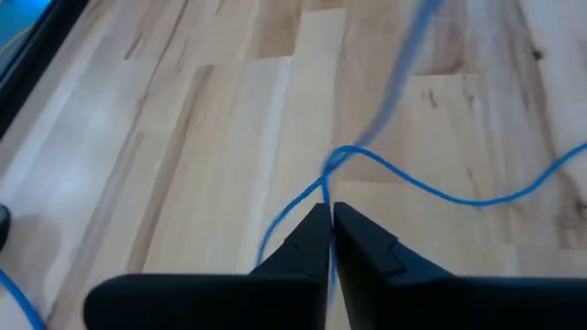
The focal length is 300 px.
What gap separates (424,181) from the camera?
0.174 meters

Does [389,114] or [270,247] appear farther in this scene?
[389,114]

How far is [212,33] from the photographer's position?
277mm

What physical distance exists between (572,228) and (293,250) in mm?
160

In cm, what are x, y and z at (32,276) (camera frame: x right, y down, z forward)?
(-18.2, 7.5, 20.3)

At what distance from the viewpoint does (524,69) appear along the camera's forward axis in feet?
0.629

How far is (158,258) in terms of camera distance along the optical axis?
18.9cm

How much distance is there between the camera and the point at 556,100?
0.178m

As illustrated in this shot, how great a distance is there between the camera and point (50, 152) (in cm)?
25.3

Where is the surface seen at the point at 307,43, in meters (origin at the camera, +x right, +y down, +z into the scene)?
(0.010, -0.103, 0.245)

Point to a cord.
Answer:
(398, 172)

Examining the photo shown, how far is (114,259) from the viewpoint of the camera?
19.5 cm

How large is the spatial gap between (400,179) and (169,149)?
0.550 ft

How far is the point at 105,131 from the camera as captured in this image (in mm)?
250

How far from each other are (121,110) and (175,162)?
0.287ft

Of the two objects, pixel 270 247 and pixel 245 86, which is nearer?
pixel 270 247

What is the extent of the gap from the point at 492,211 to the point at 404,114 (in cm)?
7.8
